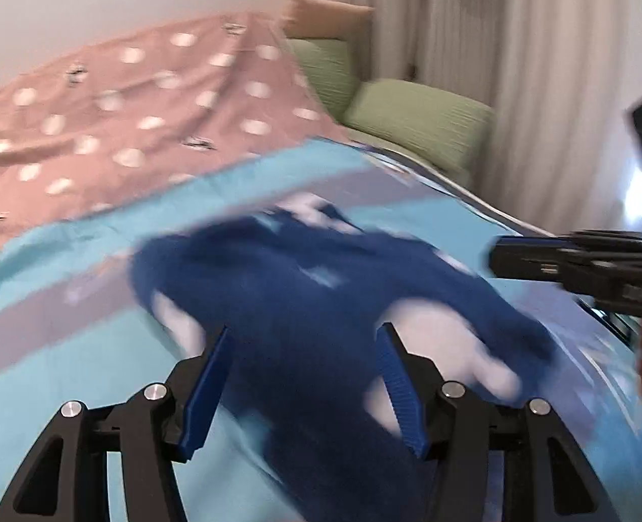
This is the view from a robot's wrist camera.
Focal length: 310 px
From the camera's viewpoint, the farther of point (51, 345) and point (508, 75) is point (508, 75).
The camera is separated from point (311, 72) by 1068 millimeters.
The distance from the camera to point (327, 151) comes out to 737 millimeters.
The scene depth at point (271, 92) is 949 millimeters.
